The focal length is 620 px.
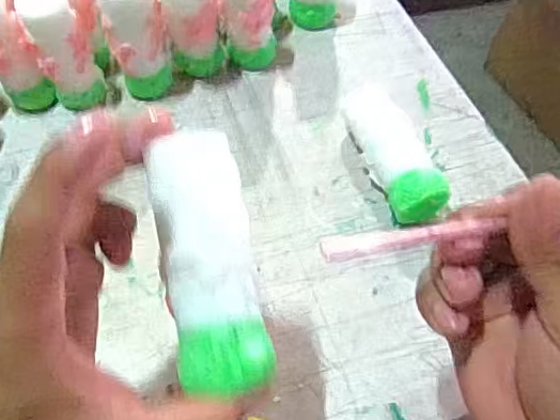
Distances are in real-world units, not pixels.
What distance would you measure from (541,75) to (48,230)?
144.4 cm

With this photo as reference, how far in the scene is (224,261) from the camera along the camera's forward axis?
247 mm

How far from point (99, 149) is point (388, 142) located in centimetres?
29.2

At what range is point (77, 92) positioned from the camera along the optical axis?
0.492 metres

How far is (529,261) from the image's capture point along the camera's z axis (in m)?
0.245

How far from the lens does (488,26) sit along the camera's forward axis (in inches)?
68.34

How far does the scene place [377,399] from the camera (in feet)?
1.258

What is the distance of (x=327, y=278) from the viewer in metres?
0.427

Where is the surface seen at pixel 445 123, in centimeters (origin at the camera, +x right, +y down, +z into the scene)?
(13.4, -7.1, 50.9)

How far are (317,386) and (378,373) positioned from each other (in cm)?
4.0

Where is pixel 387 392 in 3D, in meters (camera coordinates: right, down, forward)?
(0.066, 0.114, 0.385)

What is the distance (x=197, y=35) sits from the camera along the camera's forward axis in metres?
0.496

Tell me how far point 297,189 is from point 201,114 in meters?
0.109

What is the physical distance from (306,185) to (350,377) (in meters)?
0.152

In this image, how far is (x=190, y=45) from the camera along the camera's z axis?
503 mm

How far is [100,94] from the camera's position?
0.518 m

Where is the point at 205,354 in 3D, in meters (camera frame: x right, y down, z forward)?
(-0.030, 0.058, 0.245)
